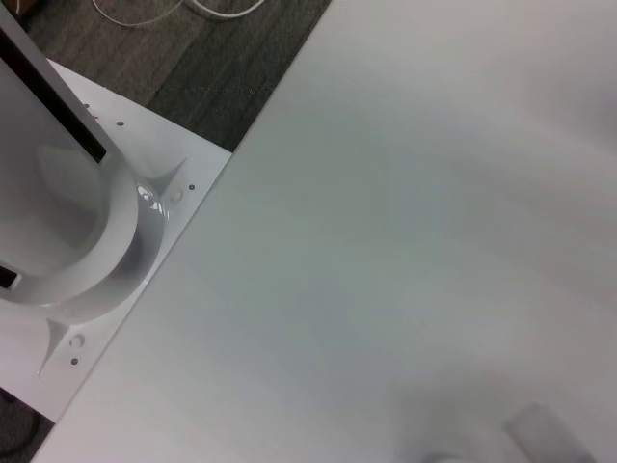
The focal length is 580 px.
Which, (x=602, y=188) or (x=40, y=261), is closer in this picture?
(x=602, y=188)

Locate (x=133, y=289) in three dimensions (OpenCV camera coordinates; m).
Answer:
(-0.212, 0.066, 0.684)

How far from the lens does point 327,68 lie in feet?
0.774

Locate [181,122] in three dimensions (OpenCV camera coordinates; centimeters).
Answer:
(-24.1, -19.9, 106.0)

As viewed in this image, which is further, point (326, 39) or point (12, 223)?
point (12, 223)

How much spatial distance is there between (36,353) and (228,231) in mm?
533

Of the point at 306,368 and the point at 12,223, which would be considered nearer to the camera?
the point at 306,368

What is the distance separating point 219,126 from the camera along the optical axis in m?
1.053

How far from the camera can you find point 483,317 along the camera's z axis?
0.204 meters

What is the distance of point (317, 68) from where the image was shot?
0.774ft

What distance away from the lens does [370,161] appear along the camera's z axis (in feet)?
0.732

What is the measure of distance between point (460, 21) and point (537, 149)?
6.3 centimetres

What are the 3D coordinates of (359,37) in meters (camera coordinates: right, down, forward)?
(0.018, -0.080, 0.240)

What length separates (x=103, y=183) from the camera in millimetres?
605

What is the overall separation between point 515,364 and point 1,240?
0.462 meters

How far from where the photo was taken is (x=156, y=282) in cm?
21.2

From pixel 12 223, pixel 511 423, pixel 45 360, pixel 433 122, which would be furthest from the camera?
pixel 45 360

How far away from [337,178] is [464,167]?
0.157ft

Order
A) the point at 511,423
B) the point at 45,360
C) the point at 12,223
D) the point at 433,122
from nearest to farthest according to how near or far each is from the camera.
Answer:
the point at 511,423 < the point at 433,122 < the point at 12,223 < the point at 45,360

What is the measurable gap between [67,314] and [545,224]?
56.0 cm

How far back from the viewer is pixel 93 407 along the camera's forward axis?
200 mm

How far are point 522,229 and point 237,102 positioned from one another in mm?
909

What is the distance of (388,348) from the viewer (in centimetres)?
20.2
